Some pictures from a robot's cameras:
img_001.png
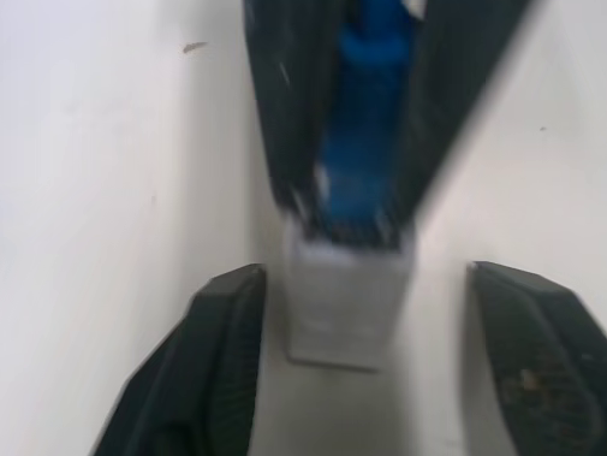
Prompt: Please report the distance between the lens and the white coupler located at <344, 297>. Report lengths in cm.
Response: 7.9 centimeters

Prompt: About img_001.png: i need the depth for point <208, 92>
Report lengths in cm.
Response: 13.4 centimeters

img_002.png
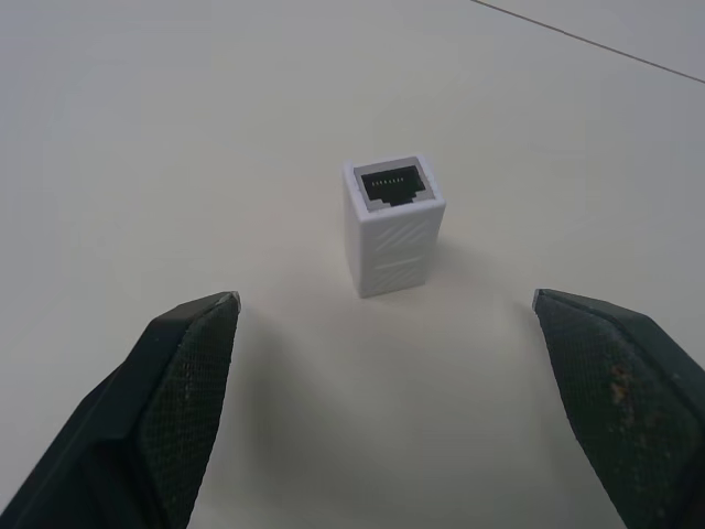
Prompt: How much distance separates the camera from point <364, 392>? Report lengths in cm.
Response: 11.0 centimeters

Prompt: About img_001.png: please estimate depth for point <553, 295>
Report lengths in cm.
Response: 7.4 centimeters

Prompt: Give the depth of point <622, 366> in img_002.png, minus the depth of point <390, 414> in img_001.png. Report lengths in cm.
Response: -2.6 centimeters

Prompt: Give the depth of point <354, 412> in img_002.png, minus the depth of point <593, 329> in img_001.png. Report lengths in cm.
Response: 4.1 centimeters

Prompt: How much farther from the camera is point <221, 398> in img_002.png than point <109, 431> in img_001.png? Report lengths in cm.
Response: 2.4 centimeters

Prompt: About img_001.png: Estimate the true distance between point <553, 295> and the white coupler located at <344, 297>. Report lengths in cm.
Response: 3.4 centimeters

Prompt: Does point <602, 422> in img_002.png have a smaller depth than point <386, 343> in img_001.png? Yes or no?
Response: Yes

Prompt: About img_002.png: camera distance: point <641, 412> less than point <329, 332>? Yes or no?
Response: Yes

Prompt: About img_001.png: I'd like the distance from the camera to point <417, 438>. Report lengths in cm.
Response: 9.2 centimeters

